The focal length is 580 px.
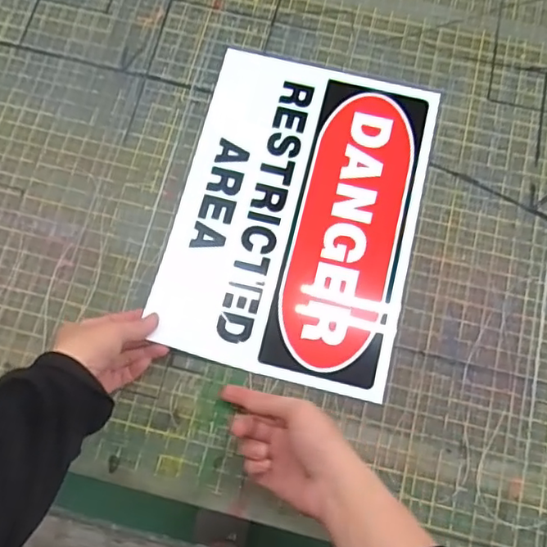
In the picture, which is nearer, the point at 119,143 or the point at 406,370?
the point at 406,370

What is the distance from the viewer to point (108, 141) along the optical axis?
0.647 meters

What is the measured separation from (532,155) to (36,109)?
56.1cm

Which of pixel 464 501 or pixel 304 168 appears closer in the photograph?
pixel 464 501

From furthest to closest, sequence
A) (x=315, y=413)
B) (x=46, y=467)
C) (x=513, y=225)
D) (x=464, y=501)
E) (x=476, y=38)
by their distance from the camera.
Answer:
(x=476, y=38)
(x=513, y=225)
(x=464, y=501)
(x=315, y=413)
(x=46, y=467)

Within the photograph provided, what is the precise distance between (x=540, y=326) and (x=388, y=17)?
1.303ft

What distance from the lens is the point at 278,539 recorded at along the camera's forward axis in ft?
3.867

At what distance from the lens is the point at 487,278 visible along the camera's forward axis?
23.91 inches

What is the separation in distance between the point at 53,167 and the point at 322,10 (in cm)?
36.5

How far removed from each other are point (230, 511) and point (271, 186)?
33.3 cm

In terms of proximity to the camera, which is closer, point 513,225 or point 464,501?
point 464,501

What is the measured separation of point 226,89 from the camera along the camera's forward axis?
66.5 centimetres

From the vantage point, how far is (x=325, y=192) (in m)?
0.632

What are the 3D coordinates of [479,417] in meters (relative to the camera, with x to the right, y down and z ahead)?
(0.202, 0.141, 0.570)

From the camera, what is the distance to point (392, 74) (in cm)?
67.2

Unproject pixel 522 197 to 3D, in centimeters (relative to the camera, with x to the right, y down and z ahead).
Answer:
(27.1, -8.2, 62.9)

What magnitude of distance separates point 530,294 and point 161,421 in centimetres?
39.8

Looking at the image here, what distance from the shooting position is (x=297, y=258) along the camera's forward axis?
610 mm

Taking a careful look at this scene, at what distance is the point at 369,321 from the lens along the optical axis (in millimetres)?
594

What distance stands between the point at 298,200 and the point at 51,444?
347mm

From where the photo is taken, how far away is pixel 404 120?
25.73 inches

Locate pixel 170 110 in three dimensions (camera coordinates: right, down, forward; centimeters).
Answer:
(-11.7, -18.5, 65.8)

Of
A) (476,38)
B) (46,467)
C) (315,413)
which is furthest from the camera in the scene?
(476,38)
